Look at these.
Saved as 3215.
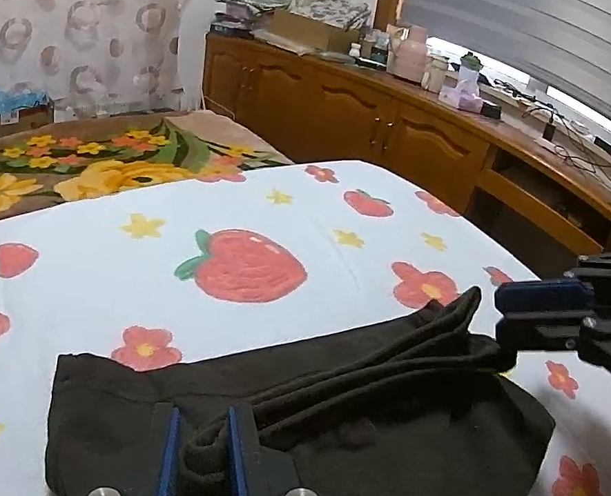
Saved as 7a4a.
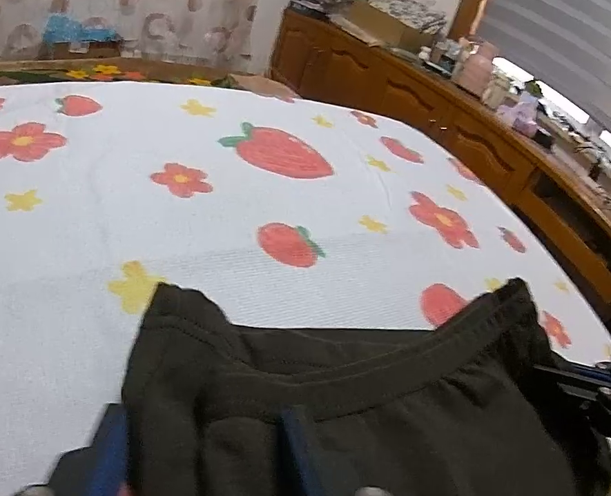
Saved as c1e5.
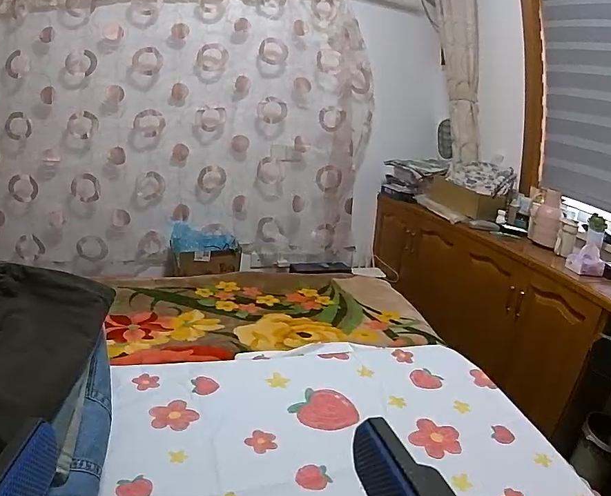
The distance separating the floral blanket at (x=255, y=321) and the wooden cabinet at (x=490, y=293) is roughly 101.5 cm.
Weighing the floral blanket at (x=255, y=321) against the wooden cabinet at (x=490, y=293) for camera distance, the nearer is the floral blanket.
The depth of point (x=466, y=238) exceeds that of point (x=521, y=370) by 34.0 cm.
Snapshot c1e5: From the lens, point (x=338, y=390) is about 50.1 cm away.
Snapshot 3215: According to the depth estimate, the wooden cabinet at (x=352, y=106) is 154.2 cm from the camera.
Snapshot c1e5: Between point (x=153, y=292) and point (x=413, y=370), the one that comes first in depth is point (x=413, y=370).
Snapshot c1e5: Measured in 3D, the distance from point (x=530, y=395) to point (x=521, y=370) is 10.2 cm.
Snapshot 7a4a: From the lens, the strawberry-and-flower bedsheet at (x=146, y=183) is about 21.6 cm away.
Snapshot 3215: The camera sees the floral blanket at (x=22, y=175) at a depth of 83.9 cm.
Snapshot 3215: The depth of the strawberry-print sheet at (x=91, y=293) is 21.7 cm.
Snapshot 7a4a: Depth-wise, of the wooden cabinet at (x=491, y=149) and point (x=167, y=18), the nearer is the wooden cabinet at (x=491, y=149).
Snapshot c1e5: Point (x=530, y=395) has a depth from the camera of 140.7 cm.
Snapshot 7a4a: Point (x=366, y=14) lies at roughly 171.2 cm from the camera.
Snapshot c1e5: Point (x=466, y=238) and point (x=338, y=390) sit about 148.5 cm from each other.
